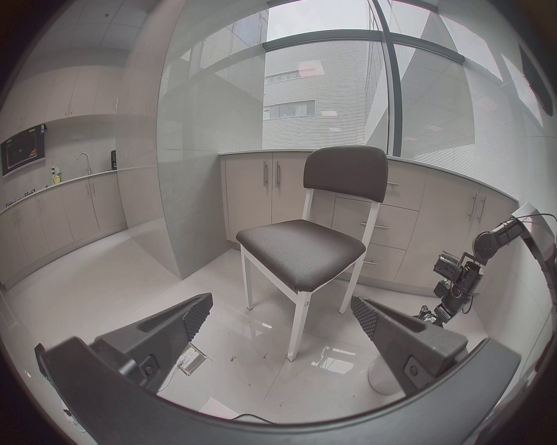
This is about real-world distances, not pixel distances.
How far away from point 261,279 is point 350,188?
756 millimetres

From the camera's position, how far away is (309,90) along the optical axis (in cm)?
114.1

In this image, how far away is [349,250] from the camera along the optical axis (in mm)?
474

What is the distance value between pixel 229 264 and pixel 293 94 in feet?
5.565

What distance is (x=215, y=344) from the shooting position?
513 mm

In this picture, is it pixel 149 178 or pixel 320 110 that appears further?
pixel 320 110

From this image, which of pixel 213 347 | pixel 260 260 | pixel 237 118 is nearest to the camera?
pixel 260 260

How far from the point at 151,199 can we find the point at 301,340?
1.084 meters

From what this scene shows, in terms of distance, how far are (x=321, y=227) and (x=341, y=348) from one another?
1.830 ft

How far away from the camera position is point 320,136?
126.9 centimetres

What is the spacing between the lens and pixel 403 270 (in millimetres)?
695

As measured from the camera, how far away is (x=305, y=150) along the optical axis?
734 mm

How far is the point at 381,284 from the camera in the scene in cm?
83.0

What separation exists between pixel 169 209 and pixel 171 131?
418mm

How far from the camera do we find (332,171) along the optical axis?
1.963 feet

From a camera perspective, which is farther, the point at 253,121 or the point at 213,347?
the point at 253,121

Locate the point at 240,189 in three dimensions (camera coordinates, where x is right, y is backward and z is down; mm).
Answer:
(-257, -985, -219)

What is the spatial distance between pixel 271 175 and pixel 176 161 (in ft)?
1.794

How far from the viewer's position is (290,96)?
1.239 meters

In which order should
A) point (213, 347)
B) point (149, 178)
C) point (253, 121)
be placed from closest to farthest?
point (213, 347), point (149, 178), point (253, 121)

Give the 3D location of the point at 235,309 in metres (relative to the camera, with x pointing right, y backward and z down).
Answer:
(-0.230, -0.707, 0.462)

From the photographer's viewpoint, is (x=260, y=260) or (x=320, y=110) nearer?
(x=260, y=260)

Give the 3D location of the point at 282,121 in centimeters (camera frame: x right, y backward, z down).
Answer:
(3.5, -136.3, -103.3)
